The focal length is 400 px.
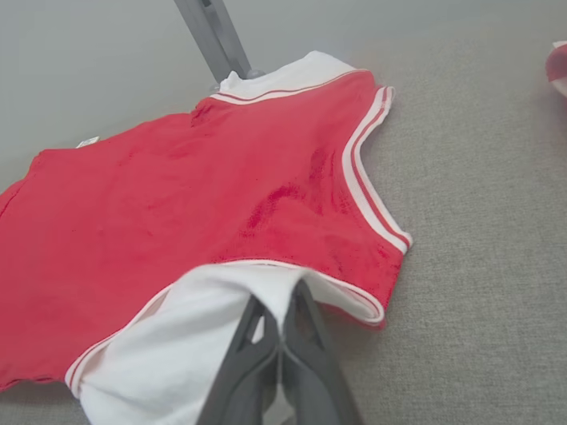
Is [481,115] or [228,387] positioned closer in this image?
[228,387]

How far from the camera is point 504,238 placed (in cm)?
20.4

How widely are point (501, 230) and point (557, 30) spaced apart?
0.707 ft

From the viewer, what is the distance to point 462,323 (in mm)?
184

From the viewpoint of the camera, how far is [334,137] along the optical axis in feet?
0.940

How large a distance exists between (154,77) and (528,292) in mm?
733

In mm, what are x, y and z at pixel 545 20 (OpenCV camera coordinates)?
(219, -161, 335)

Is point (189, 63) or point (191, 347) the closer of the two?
point (191, 347)

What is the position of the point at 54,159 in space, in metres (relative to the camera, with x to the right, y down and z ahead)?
(-0.263, -0.061, 0.448)

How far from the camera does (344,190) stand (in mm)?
248

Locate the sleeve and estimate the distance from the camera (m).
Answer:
(180, 352), 0.122 m

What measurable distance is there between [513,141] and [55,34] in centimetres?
76.8

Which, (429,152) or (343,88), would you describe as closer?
(429,152)

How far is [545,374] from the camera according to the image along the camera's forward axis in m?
0.162

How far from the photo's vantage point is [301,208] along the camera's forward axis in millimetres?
238

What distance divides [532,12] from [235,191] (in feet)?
1.013

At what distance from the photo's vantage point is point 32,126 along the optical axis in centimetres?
86.6

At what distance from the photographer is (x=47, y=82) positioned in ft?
2.555
